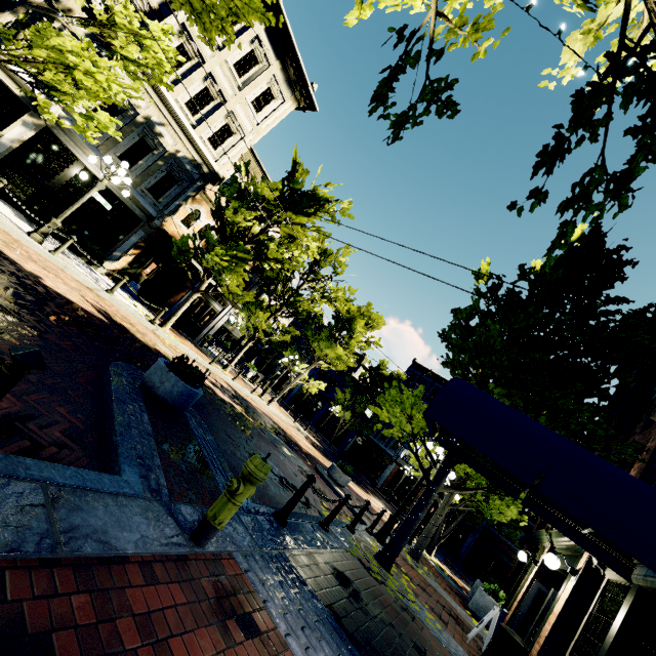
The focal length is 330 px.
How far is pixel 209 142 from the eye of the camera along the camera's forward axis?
52.0 ft

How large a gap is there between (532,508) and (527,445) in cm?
208

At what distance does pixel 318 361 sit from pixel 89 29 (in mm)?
19117

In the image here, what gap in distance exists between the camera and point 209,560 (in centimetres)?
316

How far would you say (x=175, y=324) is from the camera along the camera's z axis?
63.3ft

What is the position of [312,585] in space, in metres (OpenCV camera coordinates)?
(-0.21, 3.39, 4.31)

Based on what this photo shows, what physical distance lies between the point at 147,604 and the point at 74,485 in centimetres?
107

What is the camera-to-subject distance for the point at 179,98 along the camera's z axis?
559 inches

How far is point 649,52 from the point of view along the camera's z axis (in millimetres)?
2750

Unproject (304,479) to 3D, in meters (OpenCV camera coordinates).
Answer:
(-0.74, 4.87, 10.57)

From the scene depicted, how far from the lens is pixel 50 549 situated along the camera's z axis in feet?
6.63

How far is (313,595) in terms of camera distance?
4.04m

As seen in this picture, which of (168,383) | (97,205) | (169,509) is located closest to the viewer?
(169,509)

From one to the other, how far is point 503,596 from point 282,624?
40.6ft

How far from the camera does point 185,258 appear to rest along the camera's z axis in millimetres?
14828

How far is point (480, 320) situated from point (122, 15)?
1249 cm

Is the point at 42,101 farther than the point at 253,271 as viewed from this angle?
No

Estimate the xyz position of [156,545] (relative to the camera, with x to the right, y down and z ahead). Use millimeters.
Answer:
(-1431, 1816, 2734)

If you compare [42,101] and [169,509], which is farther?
[42,101]

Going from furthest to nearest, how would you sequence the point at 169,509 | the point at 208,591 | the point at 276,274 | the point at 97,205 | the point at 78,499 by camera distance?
the point at 276,274 → the point at 97,205 → the point at 169,509 → the point at 208,591 → the point at 78,499

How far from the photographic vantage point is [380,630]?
4.71 m

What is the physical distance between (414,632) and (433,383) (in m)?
34.5

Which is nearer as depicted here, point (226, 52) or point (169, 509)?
point (169, 509)
